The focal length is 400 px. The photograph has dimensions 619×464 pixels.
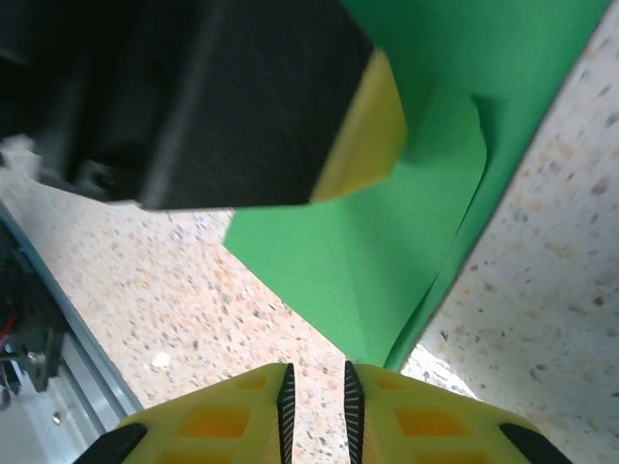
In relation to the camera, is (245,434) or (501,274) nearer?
(245,434)

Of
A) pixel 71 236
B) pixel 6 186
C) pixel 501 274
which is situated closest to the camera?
pixel 501 274

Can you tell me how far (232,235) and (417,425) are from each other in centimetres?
12.8

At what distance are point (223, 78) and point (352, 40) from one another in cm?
2.7

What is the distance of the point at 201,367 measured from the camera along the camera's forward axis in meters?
0.195

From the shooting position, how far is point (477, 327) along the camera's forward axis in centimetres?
11.2

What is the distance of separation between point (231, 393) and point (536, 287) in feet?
0.268

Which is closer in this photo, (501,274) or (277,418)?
(277,418)

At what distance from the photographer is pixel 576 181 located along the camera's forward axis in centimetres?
9.8

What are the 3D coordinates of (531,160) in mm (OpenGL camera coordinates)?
(59, 19, -104)

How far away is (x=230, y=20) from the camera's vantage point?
72mm

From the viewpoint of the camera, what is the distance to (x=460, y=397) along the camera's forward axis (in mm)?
70

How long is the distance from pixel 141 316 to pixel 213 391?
0.178m

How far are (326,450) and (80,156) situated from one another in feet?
0.422

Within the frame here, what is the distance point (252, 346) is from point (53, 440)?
262 mm

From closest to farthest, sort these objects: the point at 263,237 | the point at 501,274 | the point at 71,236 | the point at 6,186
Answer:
the point at 501,274, the point at 263,237, the point at 71,236, the point at 6,186

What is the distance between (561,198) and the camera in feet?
0.327

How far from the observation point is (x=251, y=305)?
172 mm

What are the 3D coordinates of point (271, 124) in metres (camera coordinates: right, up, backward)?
(-0.008, 0.022, -0.081)

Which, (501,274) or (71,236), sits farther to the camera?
(71,236)

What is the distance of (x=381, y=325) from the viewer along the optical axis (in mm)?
132

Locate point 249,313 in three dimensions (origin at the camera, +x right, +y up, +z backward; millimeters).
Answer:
(-26, -36, -173)

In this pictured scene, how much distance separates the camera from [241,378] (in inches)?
3.17
